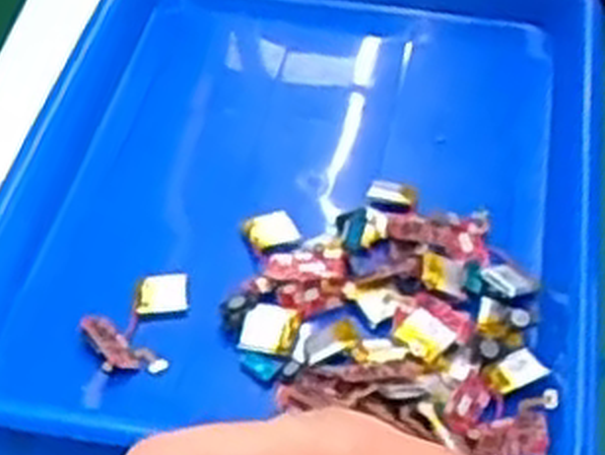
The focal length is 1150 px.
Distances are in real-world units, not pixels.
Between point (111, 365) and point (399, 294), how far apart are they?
11.8 cm

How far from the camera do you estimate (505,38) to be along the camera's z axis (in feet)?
1.999

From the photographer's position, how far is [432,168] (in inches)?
21.00

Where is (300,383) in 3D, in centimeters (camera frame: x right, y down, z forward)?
(-0.1, 5.9, 43.0)

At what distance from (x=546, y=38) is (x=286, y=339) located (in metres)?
0.246

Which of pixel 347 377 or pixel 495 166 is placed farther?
pixel 495 166

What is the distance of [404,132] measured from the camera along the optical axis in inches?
21.88

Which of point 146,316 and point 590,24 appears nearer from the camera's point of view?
point 146,316

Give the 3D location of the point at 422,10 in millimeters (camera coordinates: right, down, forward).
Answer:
(64, -115, 617)

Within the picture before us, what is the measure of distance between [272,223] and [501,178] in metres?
0.108

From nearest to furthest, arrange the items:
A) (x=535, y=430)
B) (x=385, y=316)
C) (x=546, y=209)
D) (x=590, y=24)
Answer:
(x=535, y=430) → (x=385, y=316) → (x=546, y=209) → (x=590, y=24)

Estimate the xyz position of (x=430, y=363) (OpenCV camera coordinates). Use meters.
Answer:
(0.049, 0.052, 0.438)

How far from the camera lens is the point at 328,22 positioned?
2.051ft

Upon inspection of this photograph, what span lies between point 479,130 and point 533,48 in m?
0.079

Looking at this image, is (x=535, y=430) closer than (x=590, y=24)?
Yes

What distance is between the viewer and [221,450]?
249 millimetres

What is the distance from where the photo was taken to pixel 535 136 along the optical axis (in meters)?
0.548

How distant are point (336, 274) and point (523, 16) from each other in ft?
0.712

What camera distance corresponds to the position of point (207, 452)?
249 millimetres

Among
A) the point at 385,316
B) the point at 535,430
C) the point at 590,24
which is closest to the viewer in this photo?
the point at 535,430

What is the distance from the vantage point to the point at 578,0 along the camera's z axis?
593 mm

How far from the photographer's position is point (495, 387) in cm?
44.0

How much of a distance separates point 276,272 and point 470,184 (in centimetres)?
11.1
